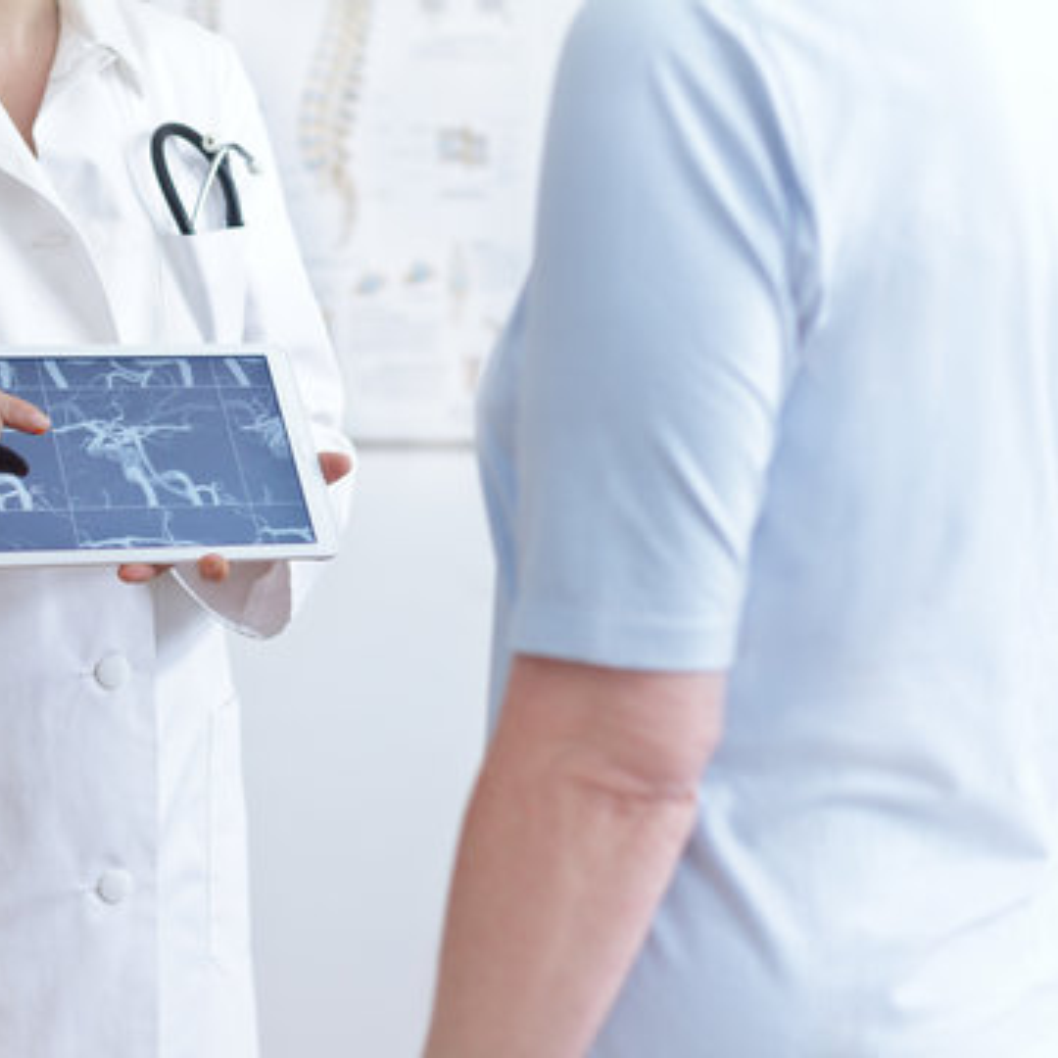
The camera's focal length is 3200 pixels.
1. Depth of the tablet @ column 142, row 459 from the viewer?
about 1.84 m
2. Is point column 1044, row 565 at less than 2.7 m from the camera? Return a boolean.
true
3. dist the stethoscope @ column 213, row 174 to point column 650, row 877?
about 0.84 m
